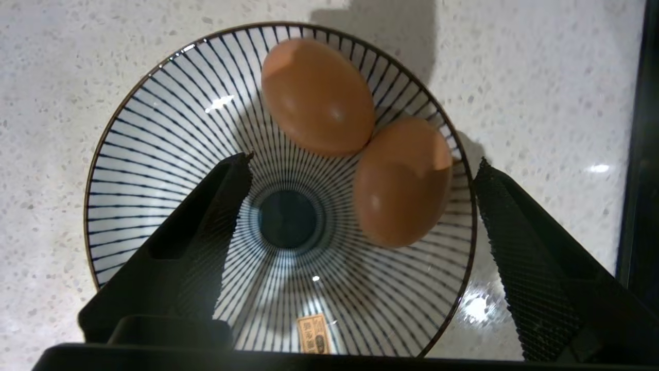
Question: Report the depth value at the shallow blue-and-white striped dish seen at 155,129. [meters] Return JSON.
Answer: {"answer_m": 0.163}

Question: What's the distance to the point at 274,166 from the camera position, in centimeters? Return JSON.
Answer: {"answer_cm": 17.1}

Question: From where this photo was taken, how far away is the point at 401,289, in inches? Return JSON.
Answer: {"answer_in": 6.4}

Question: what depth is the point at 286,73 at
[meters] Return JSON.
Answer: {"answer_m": 0.133}

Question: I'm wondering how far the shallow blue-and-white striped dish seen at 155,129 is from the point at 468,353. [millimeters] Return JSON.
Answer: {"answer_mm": 197}

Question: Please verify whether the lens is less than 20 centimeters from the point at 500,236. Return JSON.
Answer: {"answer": true}

